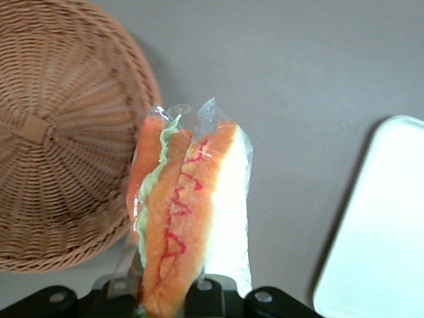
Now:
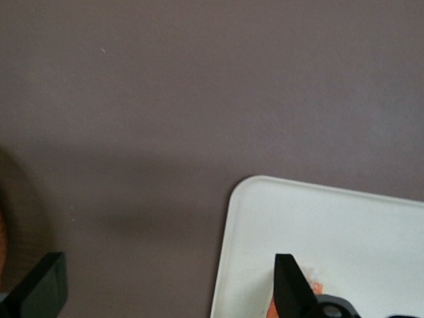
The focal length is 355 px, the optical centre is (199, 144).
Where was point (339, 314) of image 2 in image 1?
on the gripper
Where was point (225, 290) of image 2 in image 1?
[353, 217]
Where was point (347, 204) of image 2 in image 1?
out of view
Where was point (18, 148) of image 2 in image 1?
[172, 51]
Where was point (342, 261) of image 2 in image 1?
out of view
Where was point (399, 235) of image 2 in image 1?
out of view
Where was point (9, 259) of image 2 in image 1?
hidden
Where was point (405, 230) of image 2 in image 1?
out of view
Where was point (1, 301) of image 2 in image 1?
on the gripper
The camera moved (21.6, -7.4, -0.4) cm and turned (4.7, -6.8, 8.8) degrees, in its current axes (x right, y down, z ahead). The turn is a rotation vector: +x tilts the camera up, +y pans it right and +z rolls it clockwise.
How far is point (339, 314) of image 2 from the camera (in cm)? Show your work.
Match in image 1: it moves with the camera, so can't triangulate
Estimated depth ≈ 10.1 cm
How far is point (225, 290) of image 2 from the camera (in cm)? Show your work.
Match in image 1: (353, 217)
Lens distortion: small
Without the rotation = (353, 217) rotated by (-4.7, 6.8, -8.8) degrees = (422, 224)
Disparity in x = 422 − 225 = 197 px
Pixels from centre = 422 − 199 = 223 px
Depth = (focal length × move right − pixels from centre × move ahead) / disparity = (355 × 21.6 − 223 × (-0.4)) / 197 = (7668 − (-89.2)) / 197 = 7757.2 / 197 = 39.4 cm
